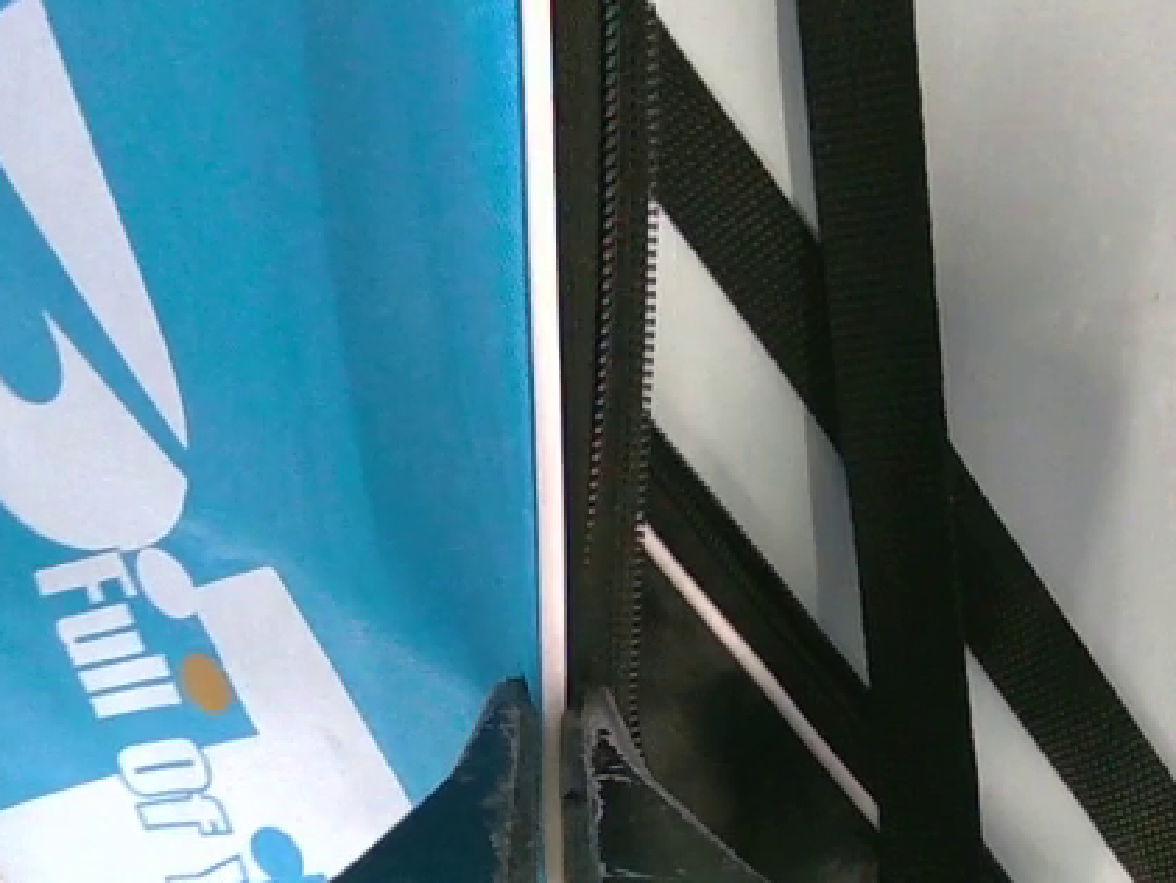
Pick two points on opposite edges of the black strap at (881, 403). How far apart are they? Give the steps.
Physical size ≈ 2.0 cm
Endpoints: (835, 407), (943, 398)
Size in pixels = √((943 − 835)² + (407 − 398)²) = 108 px
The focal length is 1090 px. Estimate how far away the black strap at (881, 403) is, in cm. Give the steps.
Distance = focal length × physical size / size in pixels = 1090 × 2.0 / 108 = 20.2 cm
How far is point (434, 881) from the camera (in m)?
0.08
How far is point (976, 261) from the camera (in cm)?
20.0
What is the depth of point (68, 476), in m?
0.19
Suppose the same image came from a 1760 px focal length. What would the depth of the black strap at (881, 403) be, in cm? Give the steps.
Distance = focal length × physical size / size in pixels = 1760 × 2.0 / 108 = 32.6 cm
